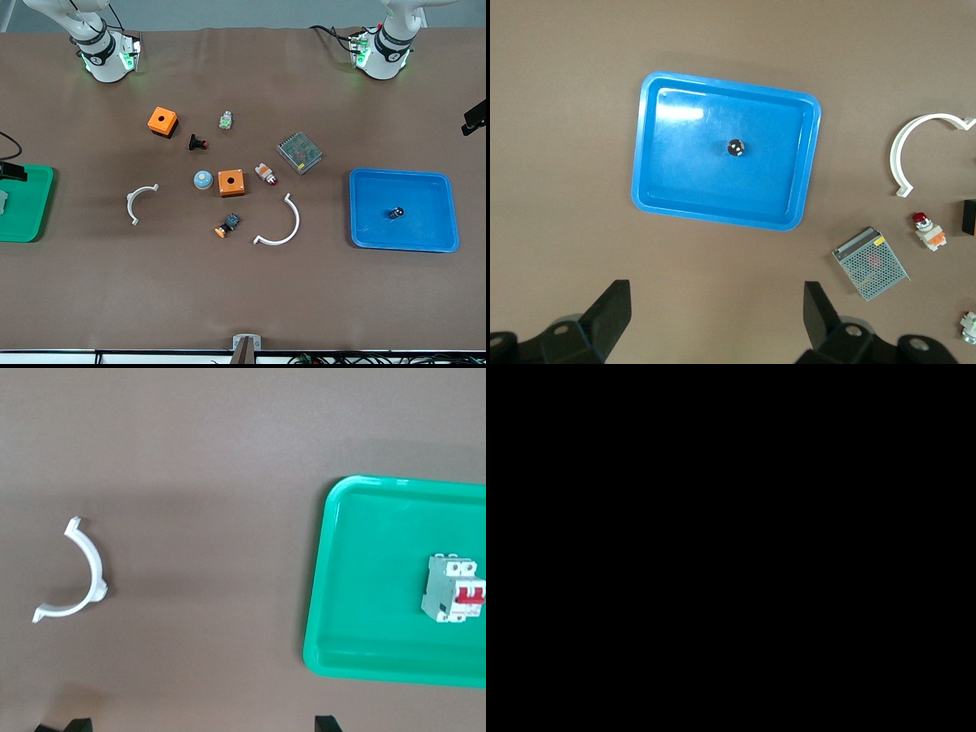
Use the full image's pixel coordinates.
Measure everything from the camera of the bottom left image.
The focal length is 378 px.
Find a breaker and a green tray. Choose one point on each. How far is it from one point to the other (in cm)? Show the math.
Breaker: at (453, 588), depth ~ 43.3 cm
Green tray: at (319, 596), depth ~ 48.1 cm
Gap across the image ~ 14.5 cm
Depth gap = 48.1 - 43.3 = 4.8 cm
Distance = sqrt(gap across the image**2 + depth gap**2) = sqrt(14.5**2 + 4.8**2) = 15.3 cm
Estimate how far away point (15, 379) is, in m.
0.428
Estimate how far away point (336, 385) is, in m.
0.425
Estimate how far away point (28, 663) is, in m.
0.541
